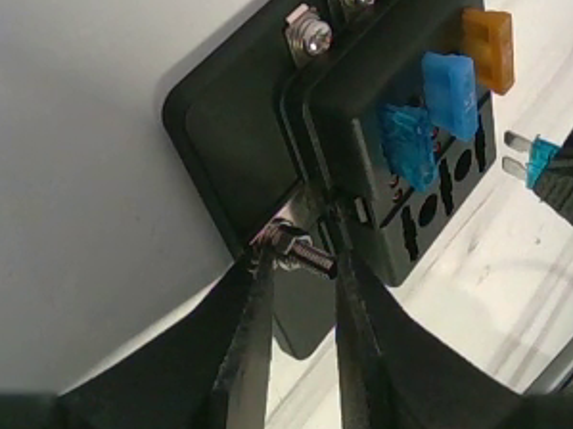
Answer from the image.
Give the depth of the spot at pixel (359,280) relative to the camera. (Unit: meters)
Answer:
Around 0.124 meters.
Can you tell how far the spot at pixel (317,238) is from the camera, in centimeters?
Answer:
Around 16.5 centimeters.
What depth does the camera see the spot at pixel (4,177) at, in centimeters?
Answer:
Around 10.9 centimeters.
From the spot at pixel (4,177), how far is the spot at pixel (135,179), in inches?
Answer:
Around 1.0 inches.
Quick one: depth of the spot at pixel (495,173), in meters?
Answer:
Around 0.247 meters.
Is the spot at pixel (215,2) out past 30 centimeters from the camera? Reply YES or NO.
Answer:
NO.
